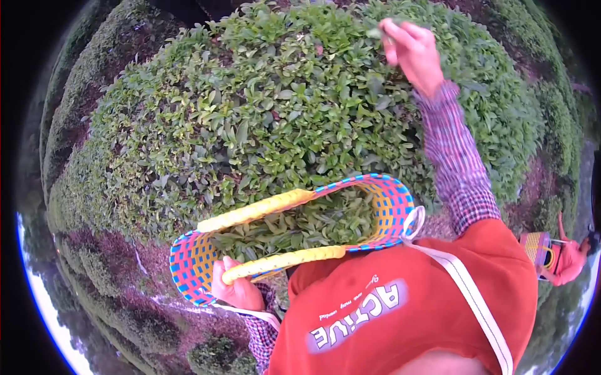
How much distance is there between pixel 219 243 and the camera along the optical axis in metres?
0.43

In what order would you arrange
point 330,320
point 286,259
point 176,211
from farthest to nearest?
point 176,211 > point 330,320 > point 286,259

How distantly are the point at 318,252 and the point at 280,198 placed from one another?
69 millimetres

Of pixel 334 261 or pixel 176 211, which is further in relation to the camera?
pixel 176 211

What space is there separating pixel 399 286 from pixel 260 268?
0.16 metres

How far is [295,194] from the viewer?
0.739 ft

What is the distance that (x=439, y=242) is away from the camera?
0.24 meters

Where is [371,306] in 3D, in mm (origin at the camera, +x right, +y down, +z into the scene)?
(65, 124, 181)

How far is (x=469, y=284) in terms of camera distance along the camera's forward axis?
0.353ft

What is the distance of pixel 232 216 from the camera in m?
0.18

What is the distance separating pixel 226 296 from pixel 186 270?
20.8 cm

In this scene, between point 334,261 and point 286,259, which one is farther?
point 334,261

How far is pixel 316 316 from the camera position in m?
0.21

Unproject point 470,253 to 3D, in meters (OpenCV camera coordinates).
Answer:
(0.182, 0.068, 0.161)

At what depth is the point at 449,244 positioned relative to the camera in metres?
0.21

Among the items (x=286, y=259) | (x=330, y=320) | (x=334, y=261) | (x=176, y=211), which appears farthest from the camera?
(x=176, y=211)

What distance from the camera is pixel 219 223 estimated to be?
18.0cm

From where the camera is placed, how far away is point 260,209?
0.19 metres

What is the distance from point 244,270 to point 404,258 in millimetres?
219

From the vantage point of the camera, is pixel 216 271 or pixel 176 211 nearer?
pixel 216 271

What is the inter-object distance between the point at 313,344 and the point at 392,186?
31.0cm

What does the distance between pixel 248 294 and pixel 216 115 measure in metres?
0.38

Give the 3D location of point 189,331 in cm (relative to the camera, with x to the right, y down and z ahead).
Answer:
(-178.1, 197.0, 180.1)
